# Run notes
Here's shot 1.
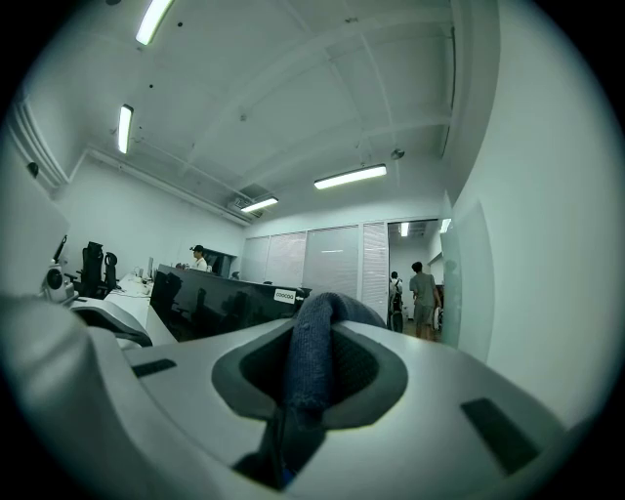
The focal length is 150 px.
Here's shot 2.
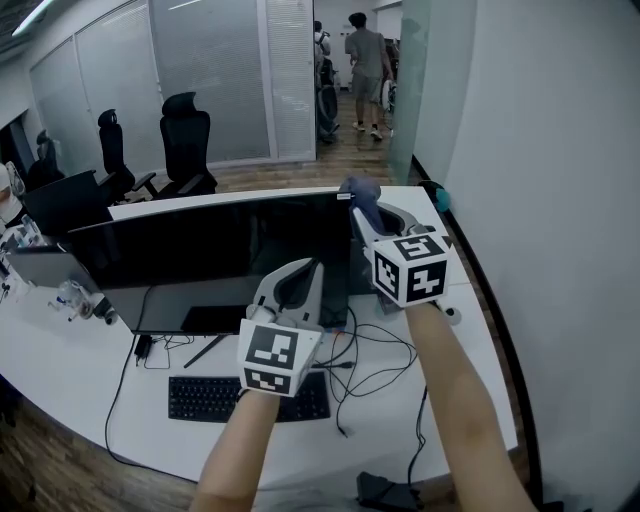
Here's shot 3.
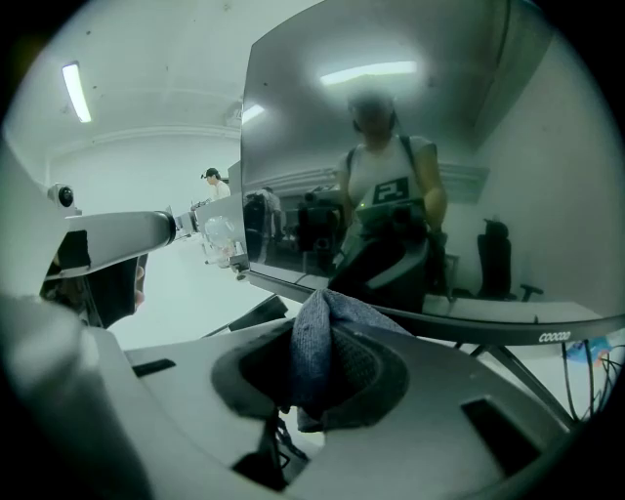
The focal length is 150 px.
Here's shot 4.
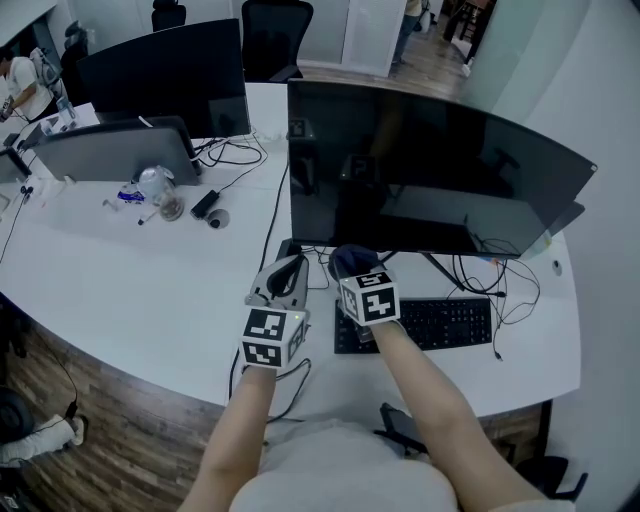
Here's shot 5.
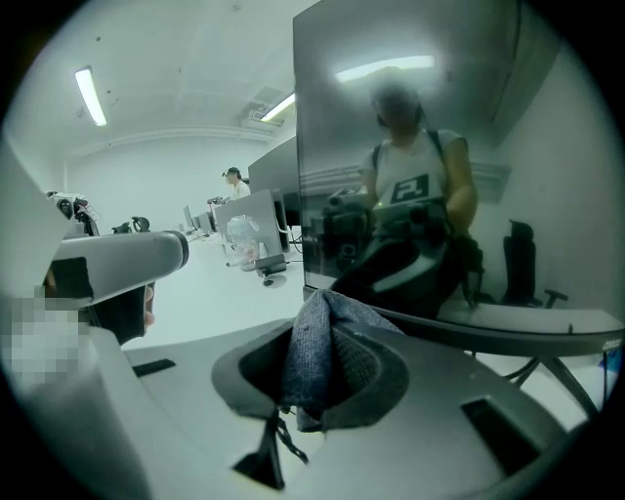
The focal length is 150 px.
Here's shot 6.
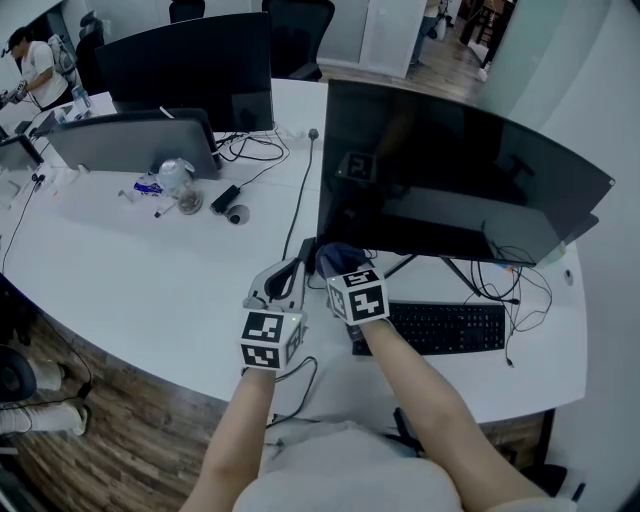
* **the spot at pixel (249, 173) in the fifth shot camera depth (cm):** 80
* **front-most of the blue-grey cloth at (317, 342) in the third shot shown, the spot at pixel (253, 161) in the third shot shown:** blue-grey cloth at (317, 342) in the third shot shown
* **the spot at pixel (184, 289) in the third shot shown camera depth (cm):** 37
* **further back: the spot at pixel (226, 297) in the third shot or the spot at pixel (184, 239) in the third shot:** spot at pixel (184, 239) in the third shot
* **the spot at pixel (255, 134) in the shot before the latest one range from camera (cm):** 302
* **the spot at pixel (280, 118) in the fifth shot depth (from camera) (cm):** 299
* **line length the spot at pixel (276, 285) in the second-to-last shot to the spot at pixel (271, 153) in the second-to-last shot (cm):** 60
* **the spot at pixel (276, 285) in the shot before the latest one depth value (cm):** 38
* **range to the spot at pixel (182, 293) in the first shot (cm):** 22
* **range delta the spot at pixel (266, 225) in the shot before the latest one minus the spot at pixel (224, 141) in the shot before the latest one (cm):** -228
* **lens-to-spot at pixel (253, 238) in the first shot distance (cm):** 426
